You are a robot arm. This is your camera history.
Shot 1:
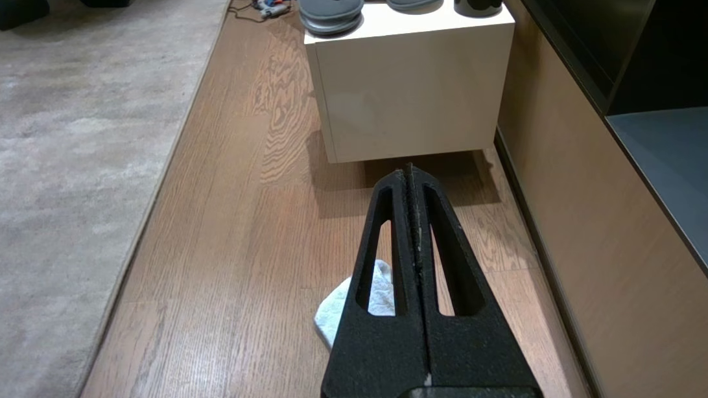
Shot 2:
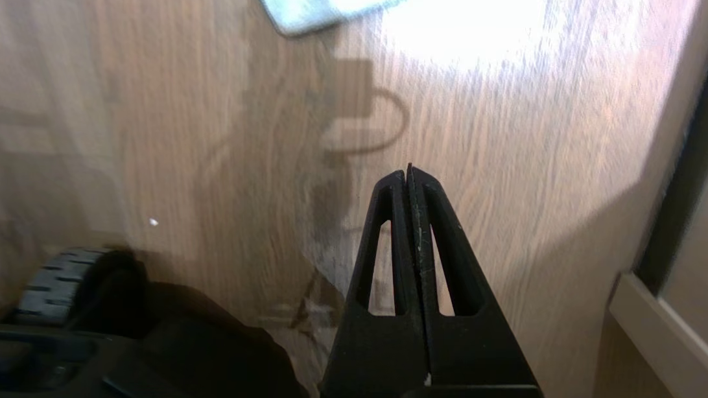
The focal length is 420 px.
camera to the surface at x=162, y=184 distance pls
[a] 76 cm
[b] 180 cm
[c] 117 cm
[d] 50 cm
d
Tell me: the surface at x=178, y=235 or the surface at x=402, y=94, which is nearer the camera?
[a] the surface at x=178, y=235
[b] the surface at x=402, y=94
b
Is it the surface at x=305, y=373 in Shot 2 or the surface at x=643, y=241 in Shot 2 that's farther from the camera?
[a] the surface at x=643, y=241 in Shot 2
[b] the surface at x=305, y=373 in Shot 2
b
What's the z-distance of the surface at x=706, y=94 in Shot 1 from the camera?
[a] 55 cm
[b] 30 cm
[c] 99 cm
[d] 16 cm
a
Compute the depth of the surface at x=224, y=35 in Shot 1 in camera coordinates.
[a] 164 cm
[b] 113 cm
a
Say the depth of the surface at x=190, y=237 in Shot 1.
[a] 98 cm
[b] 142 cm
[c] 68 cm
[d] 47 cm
a
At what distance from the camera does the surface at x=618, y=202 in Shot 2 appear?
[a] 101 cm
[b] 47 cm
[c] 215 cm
b
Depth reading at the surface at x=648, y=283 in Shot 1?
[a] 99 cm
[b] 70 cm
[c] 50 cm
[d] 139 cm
c
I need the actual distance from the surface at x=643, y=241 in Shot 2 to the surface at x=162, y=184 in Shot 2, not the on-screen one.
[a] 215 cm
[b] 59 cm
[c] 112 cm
b
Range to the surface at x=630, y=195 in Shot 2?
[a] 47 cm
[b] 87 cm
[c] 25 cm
a
